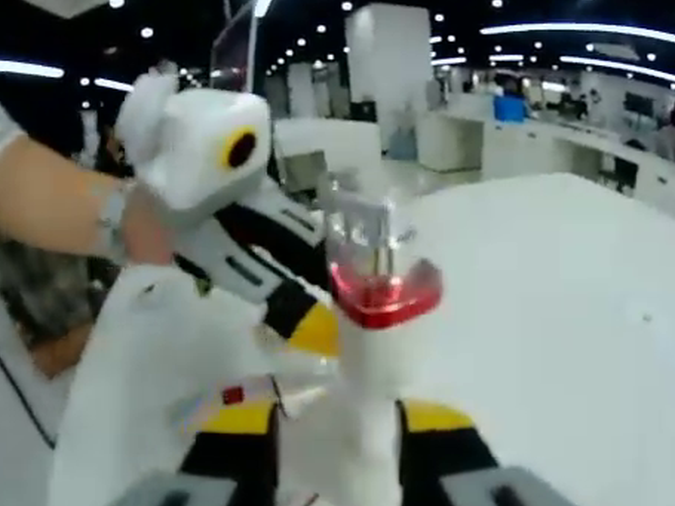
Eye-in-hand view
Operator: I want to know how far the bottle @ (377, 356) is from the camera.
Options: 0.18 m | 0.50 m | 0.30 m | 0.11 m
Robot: 0.11 m
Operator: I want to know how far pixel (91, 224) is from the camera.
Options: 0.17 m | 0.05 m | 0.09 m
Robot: 0.17 m
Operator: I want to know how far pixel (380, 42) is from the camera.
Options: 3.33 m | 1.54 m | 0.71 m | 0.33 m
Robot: 3.33 m
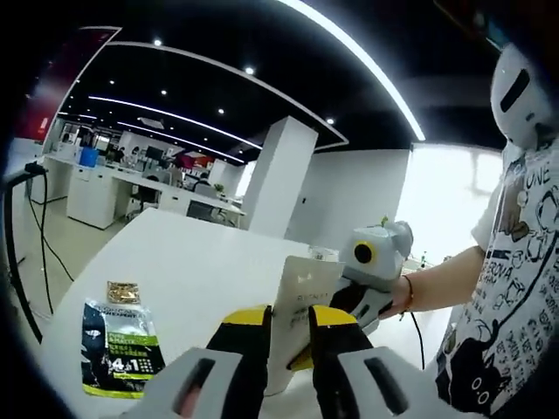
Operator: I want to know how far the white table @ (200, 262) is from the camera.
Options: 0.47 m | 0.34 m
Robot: 0.47 m
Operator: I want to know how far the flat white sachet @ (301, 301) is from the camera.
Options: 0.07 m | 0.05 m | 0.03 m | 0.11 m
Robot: 0.11 m
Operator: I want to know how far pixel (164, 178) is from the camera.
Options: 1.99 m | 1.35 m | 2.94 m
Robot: 2.94 m
